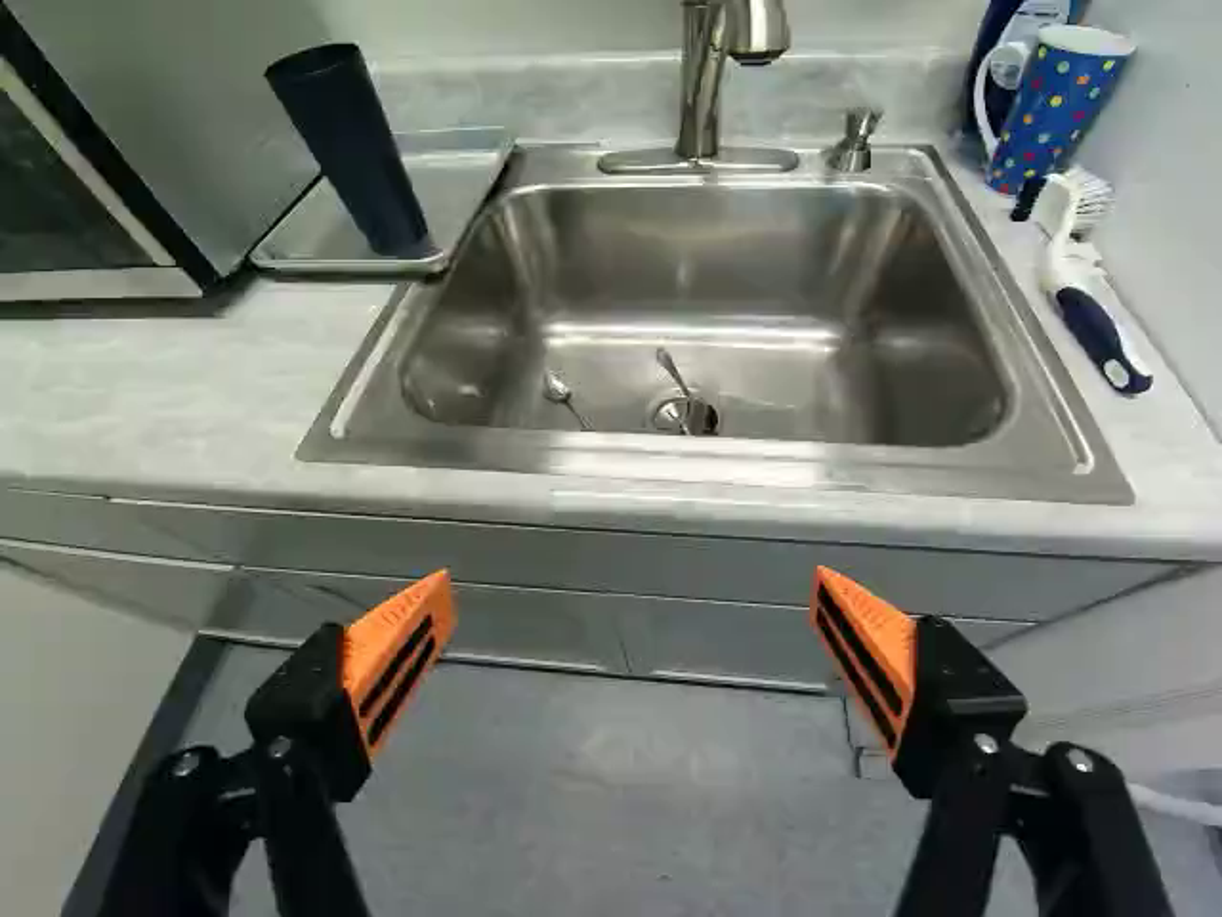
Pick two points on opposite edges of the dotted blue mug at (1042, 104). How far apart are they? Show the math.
True size ≈ 13.3 cm
Opposite edges: (977, 70), (1087, 128)
Size in pixels = √((1087 - 977)² + (128 - 70)²) = 124 px
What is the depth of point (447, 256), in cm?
47.6
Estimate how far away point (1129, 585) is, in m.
0.356
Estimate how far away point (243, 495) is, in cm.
36.9
